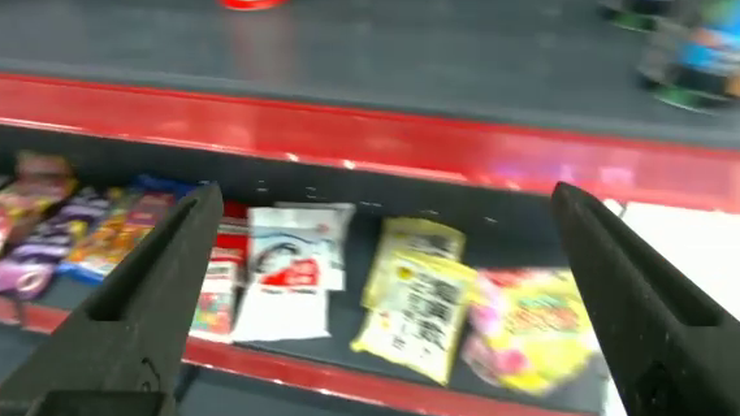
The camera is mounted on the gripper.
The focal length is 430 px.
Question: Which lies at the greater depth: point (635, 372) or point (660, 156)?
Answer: point (660, 156)

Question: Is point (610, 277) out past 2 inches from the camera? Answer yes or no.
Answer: Yes

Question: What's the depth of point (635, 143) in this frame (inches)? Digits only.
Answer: 10.5

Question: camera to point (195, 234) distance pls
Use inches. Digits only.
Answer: 4.0

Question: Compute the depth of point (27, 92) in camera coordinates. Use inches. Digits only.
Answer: 12.7

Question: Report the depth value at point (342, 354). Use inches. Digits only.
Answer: 23.8

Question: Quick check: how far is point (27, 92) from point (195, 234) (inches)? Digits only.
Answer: 13.0

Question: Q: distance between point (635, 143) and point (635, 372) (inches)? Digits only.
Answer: 8.7

